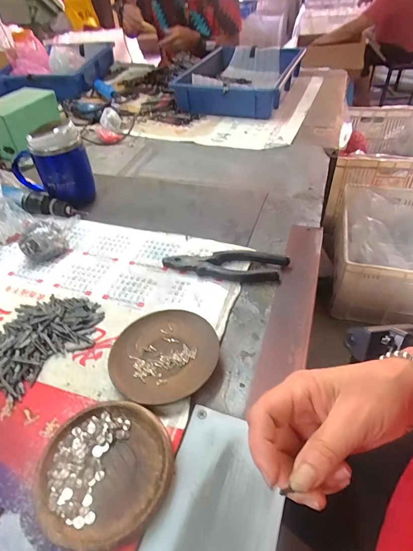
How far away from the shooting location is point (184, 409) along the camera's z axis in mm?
333

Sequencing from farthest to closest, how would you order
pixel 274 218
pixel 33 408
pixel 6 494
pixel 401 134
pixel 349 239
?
pixel 401 134, pixel 349 239, pixel 274 218, pixel 33 408, pixel 6 494

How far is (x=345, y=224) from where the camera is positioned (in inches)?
46.35

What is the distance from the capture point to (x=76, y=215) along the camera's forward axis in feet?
1.958

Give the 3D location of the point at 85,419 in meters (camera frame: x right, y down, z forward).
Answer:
(-0.114, 0.135, 0.325)

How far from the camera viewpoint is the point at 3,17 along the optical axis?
1.462m

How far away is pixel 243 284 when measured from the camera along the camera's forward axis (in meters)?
0.454

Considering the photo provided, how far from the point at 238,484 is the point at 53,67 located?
126.1cm

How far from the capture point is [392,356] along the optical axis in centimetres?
27.2

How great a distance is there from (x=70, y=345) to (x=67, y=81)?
0.996m

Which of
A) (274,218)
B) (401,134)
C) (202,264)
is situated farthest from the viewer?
(401,134)

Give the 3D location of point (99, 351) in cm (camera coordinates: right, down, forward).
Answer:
(-12.3, 8.7, 39.6)

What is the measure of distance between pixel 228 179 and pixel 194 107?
390mm

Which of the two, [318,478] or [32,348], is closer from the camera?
[318,478]

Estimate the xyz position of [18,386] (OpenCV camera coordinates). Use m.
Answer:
(-0.199, 0.117, 0.364)

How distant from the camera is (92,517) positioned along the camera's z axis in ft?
0.883

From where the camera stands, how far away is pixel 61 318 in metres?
0.422

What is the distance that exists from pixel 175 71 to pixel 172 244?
870 mm

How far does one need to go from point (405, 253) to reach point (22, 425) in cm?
115.2

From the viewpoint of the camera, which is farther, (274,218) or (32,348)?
(274,218)

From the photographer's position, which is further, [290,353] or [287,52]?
[287,52]

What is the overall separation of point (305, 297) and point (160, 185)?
380 millimetres

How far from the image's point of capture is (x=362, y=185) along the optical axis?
138.0cm
